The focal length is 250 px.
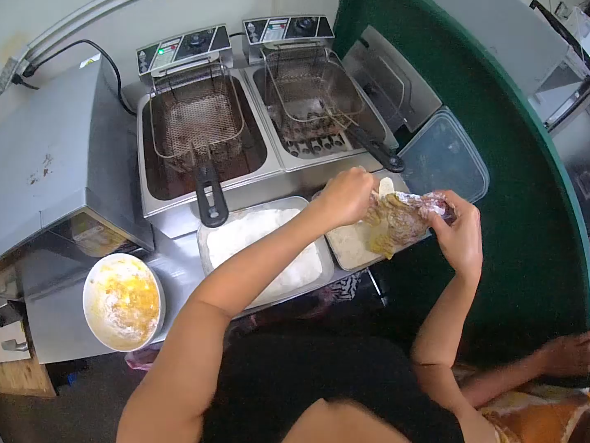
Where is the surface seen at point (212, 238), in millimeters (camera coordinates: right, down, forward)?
(-180, 37, 534)

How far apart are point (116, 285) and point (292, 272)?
1.337 ft

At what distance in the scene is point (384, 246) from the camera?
47.8 cm

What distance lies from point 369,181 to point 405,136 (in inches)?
13.11

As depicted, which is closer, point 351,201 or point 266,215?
point 351,201

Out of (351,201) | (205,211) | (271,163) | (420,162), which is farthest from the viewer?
(420,162)

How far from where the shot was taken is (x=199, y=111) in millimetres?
533

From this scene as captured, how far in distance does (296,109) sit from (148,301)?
596 mm

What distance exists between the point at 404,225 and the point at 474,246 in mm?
144

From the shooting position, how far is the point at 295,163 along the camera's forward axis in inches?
18.11

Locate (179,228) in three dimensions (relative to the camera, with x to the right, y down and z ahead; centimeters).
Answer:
(-26.4, 1.7, 53.7)

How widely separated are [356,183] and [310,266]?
0.888 ft

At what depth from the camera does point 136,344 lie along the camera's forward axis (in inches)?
15.93

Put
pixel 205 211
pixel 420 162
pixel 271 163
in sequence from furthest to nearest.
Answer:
pixel 420 162 > pixel 271 163 > pixel 205 211

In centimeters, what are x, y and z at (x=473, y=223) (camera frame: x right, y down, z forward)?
(22.6, 0.1, 26.2)

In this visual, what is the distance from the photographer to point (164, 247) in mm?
517

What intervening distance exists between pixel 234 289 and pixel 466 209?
0.306 metres

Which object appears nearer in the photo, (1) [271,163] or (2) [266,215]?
(1) [271,163]

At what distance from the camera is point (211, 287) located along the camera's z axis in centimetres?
29.1

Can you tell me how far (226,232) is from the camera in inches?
21.33

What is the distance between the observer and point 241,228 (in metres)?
0.550

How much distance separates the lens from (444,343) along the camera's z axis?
30.3cm

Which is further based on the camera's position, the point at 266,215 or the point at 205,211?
the point at 266,215
